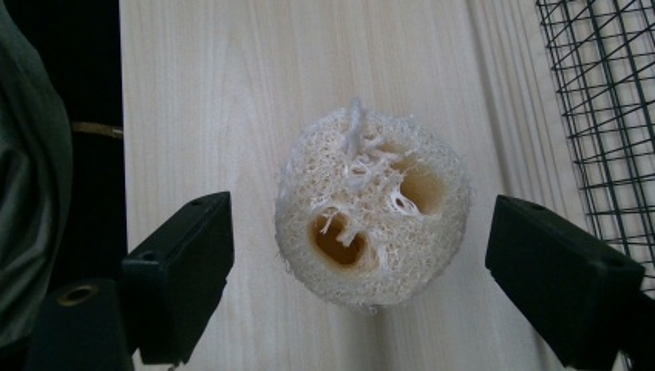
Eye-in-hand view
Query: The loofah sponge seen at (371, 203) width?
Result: Roughly 5.7 cm
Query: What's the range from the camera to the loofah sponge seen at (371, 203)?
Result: Roughly 9.9 cm
